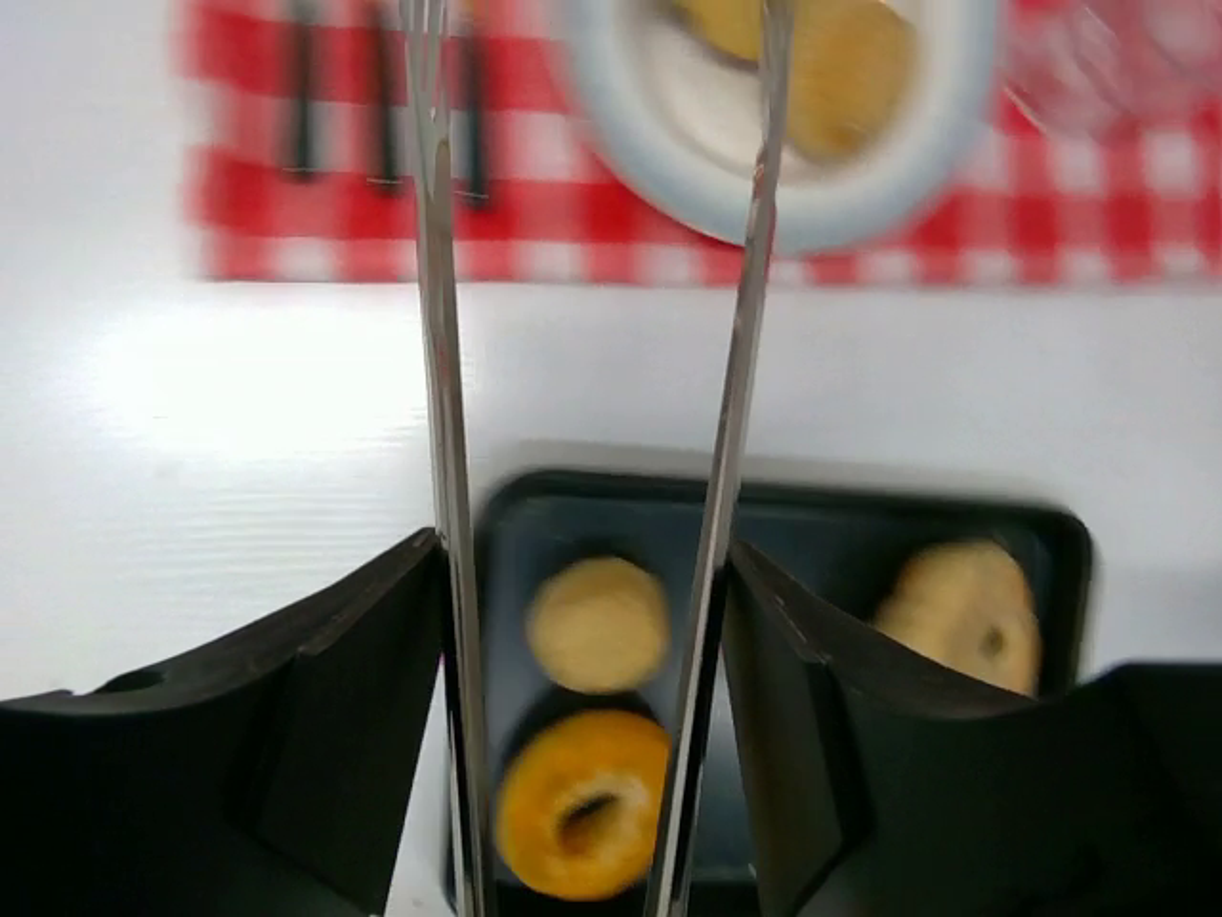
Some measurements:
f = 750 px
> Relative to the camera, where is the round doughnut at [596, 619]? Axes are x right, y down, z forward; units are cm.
(-0.7, 7.1, 34.7)
